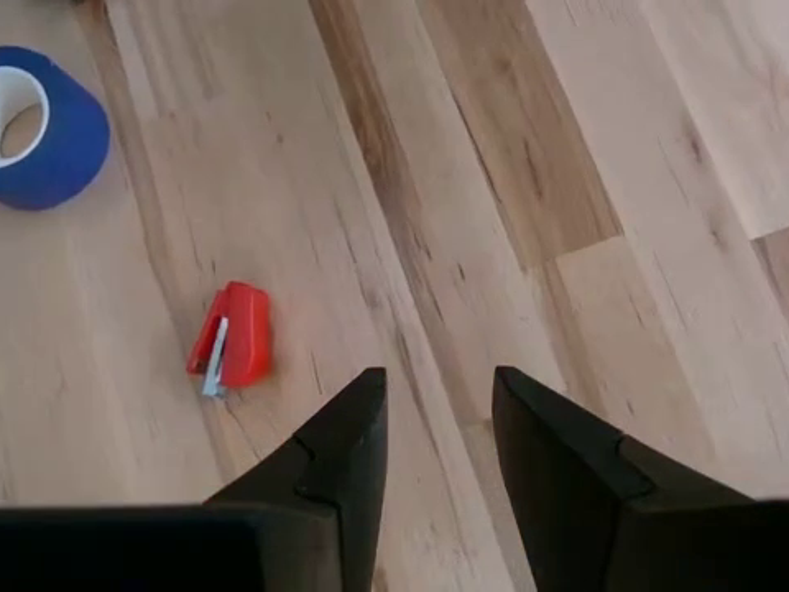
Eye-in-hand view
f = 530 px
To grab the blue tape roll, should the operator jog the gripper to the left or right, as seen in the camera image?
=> Left
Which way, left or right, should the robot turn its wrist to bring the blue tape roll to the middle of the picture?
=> Left
